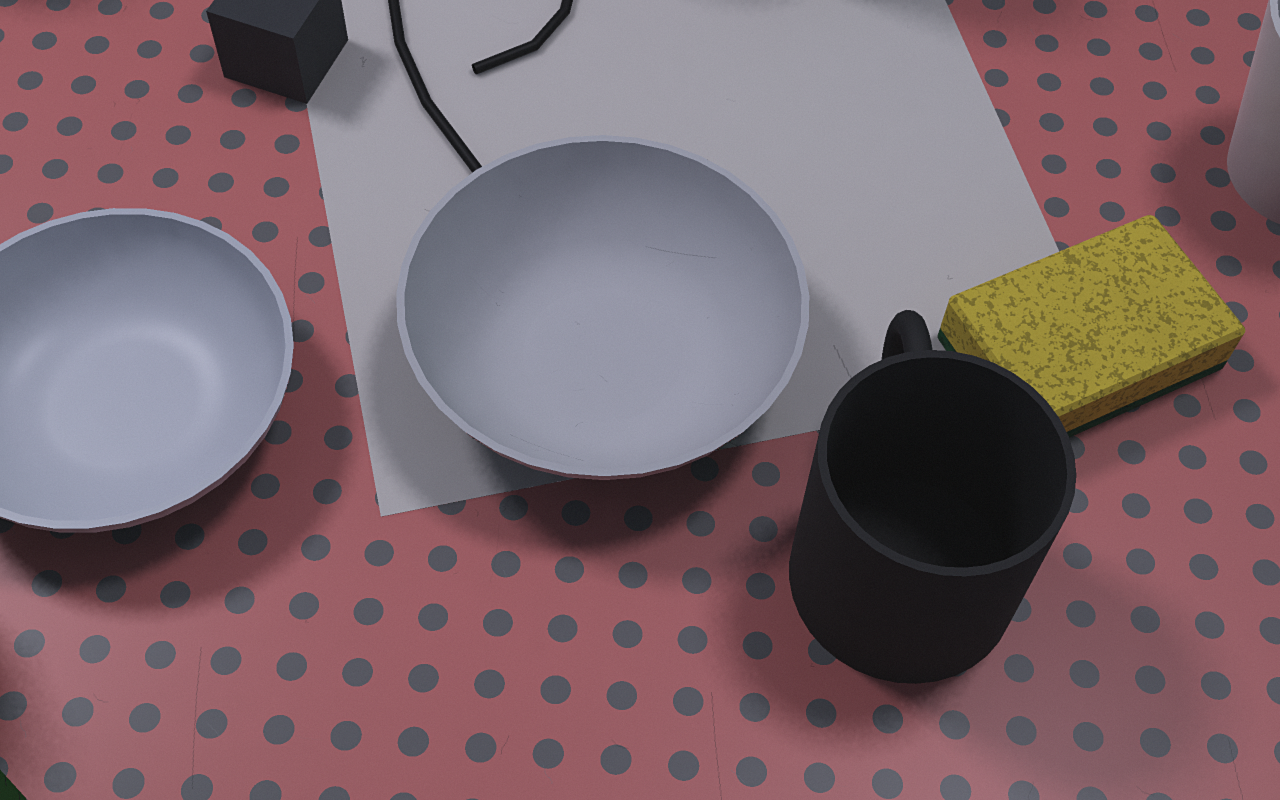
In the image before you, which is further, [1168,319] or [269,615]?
[1168,319]

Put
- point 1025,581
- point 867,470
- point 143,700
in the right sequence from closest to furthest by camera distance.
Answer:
point 1025,581 → point 143,700 → point 867,470

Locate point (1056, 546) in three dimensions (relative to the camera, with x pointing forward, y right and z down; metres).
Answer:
(0.632, 0.158, 0.055)

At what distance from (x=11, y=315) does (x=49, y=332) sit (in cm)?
1.6

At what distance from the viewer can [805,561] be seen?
587mm

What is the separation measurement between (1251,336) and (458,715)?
1.168 feet

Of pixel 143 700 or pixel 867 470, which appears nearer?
pixel 143 700

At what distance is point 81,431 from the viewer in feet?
2.106

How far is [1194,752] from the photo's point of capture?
1.941 feet

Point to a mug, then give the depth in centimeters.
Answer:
[928,498], 63.7 centimeters

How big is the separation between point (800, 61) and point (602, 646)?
0.298m

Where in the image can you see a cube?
(278, 42)

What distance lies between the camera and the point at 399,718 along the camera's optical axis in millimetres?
590

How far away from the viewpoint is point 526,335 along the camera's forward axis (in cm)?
67.0

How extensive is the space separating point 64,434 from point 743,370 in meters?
0.262

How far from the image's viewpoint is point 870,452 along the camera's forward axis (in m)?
0.618

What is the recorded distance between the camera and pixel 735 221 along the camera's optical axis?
0.668m

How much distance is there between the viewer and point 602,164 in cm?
67.7

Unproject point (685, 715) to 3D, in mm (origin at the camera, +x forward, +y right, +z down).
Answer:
(594, 16, 112)
